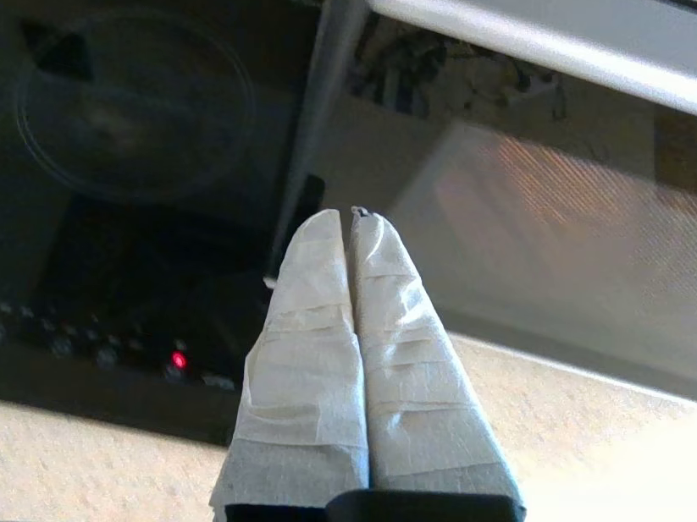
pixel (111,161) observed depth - 15.0 in
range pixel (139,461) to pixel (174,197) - 7.0 in
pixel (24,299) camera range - 13.3 in
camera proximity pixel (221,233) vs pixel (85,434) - pixel (85,434)
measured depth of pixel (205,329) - 14.0 in
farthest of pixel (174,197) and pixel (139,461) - pixel (174,197)
